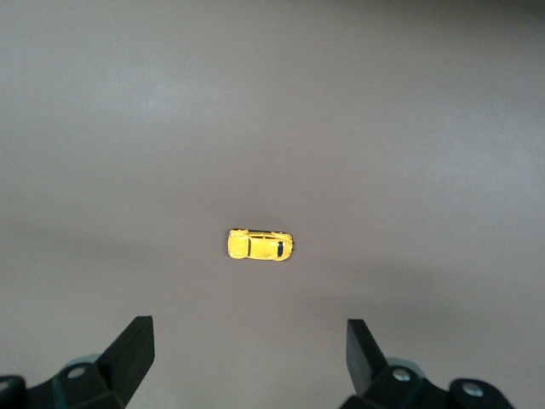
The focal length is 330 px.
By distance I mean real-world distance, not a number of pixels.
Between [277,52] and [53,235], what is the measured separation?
1.610 ft

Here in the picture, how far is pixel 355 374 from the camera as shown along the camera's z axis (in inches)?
5.13

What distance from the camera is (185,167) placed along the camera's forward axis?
0.548 metres

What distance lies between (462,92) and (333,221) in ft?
0.953

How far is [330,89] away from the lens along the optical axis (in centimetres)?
52.4

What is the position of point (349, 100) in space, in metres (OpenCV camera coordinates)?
(0.120, -0.168, 0.526)

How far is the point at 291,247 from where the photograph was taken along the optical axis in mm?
544

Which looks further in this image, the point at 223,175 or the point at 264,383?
the point at 264,383

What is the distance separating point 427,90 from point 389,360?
465 millimetres

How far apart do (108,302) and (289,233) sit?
0.346 metres

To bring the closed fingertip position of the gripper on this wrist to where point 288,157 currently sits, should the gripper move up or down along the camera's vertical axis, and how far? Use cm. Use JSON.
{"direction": "up", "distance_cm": 13.9}

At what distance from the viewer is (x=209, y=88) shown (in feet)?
1.736

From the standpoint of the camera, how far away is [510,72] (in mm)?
514

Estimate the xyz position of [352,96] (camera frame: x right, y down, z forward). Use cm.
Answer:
(12.5, -17.4, 52.5)

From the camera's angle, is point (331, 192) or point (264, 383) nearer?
point (331, 192)

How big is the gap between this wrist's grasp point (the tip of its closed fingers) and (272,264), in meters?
0.404

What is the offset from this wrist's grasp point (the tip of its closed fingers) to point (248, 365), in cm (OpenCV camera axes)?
(-3.7, 22.9, 42.7)

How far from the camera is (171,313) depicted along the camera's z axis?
582 millimetres

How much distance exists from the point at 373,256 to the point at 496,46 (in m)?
0.383

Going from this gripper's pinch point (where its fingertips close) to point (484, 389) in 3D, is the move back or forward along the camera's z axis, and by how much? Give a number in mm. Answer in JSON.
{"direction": "back", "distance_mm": 71}

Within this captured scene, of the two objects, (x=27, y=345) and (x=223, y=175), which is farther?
(x=27, y=345)

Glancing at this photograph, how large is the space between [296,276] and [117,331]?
33.9 cm

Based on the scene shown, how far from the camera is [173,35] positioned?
20.47 inches

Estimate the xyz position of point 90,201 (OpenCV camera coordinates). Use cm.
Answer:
(-31.4, -0.7, 55.9)

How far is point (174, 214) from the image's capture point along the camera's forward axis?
559 mm
